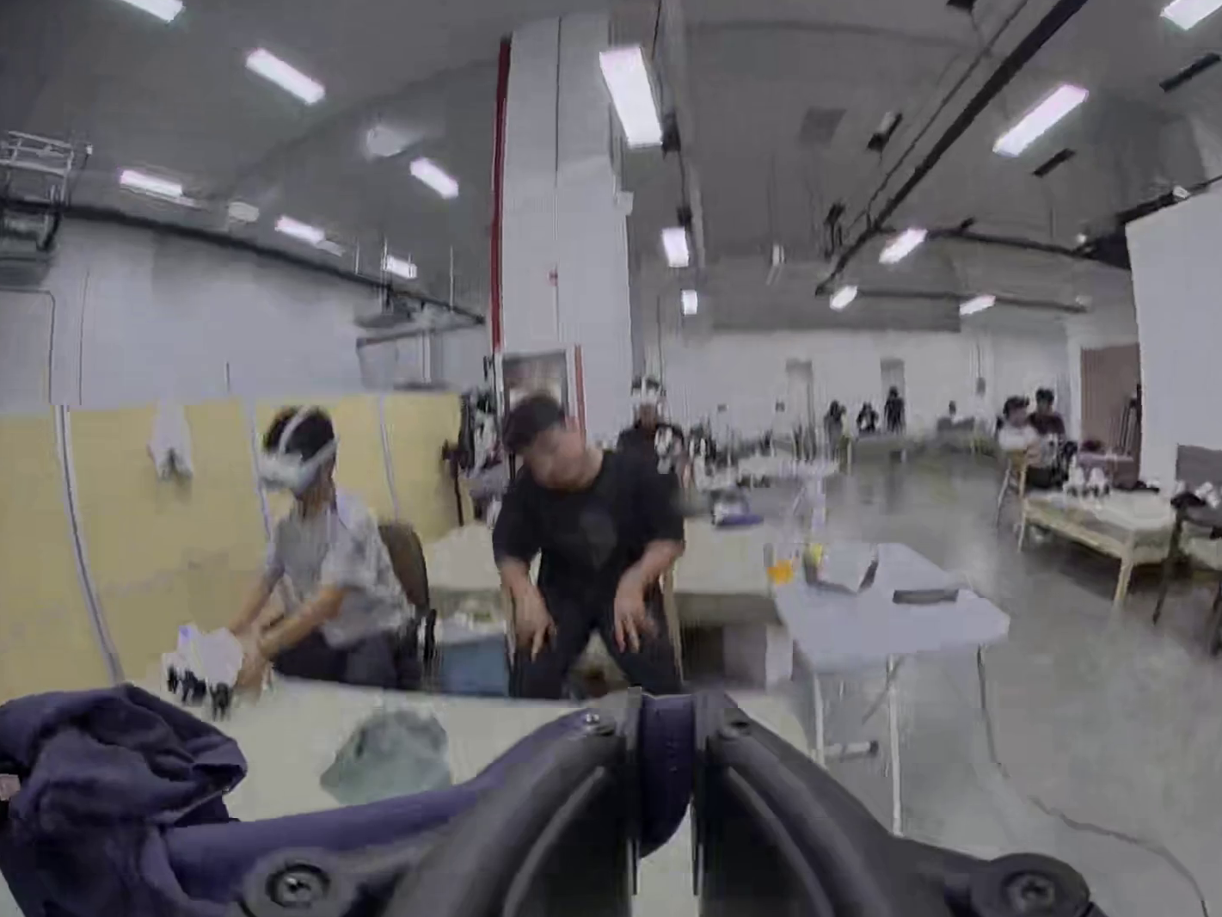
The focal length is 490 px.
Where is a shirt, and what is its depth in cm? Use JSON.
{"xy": [592, 531], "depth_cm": 145.0}
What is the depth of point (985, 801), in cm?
107.7
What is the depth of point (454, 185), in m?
6.414
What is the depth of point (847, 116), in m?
5.171
